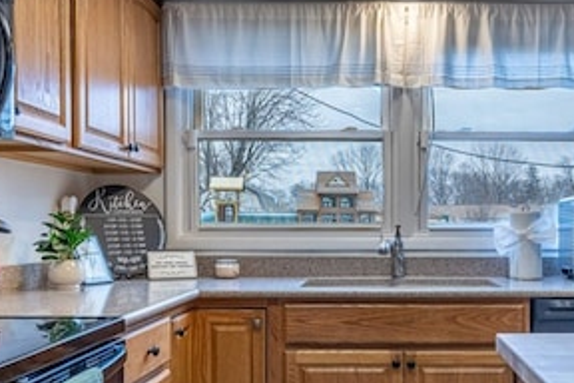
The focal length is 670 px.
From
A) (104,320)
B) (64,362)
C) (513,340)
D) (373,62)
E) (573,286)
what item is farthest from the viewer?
(373,62)

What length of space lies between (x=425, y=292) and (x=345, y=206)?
836 mm

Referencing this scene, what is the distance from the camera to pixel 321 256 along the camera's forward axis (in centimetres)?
317

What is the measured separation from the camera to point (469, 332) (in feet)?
7.92

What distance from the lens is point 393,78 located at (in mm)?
2996

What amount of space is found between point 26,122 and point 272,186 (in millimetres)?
1427

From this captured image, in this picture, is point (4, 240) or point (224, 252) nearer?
point (4, 240)

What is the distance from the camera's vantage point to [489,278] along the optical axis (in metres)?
2.98

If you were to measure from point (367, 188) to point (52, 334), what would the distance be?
6.30 feet

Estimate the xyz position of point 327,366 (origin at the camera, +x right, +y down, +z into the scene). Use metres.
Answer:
(0.16, 0.65, 2.49)

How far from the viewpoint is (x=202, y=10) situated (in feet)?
10.2

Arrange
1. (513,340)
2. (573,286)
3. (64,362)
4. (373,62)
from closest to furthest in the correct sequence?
(513,340) → (64,362) → (573,286) → (373,62)

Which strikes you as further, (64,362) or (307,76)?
(307,76)

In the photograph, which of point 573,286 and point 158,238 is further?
point 158,238

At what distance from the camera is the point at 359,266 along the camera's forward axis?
10.3 ft

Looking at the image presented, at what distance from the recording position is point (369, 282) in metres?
3.01

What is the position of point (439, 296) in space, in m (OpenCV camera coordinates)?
(0.57, 0.39, 2.42)

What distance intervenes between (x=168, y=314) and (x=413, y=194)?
4.46 feet

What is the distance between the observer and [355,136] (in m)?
3.19

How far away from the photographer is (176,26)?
3.13 metres

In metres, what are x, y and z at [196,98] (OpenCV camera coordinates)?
(-0.41, -0.43, 3.32)

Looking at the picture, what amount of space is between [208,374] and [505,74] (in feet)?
5.90

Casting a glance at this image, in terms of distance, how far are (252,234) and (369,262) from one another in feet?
1.87
